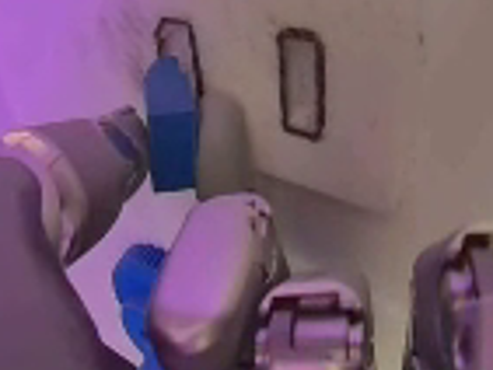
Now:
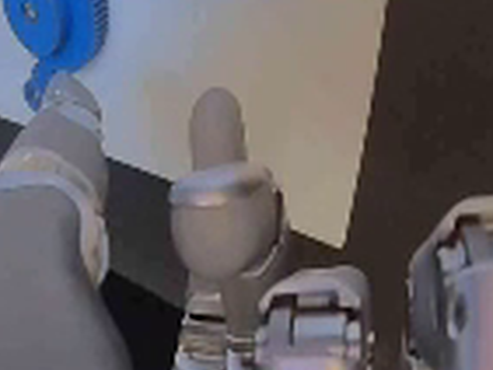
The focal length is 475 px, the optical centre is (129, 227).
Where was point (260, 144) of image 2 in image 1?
out of view
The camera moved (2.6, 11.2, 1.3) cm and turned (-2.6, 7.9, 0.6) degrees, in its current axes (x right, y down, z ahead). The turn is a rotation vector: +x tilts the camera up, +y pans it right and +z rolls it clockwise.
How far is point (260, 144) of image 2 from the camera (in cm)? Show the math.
Match in image 1: out of view, so can't triangulate
Depth ~ 20.2 cm
